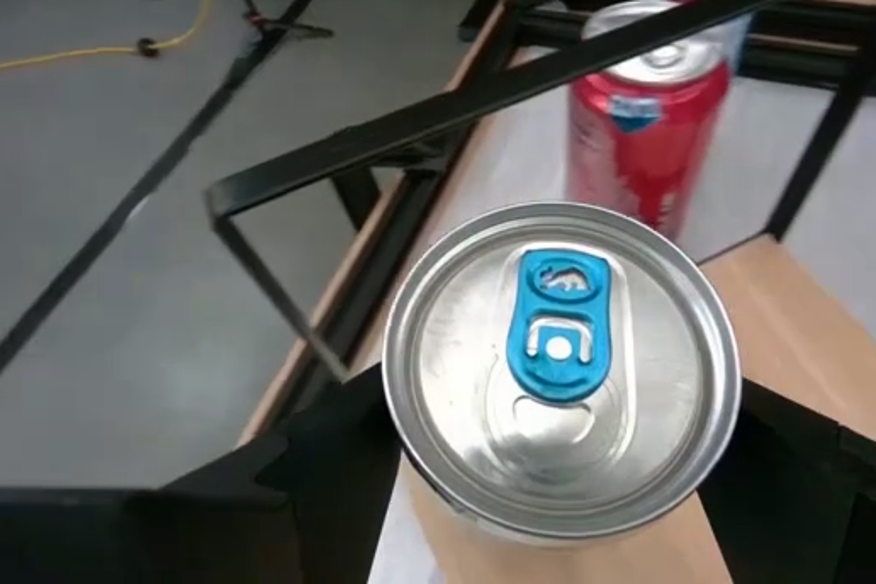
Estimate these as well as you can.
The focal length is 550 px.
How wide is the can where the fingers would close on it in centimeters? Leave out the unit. 5.3
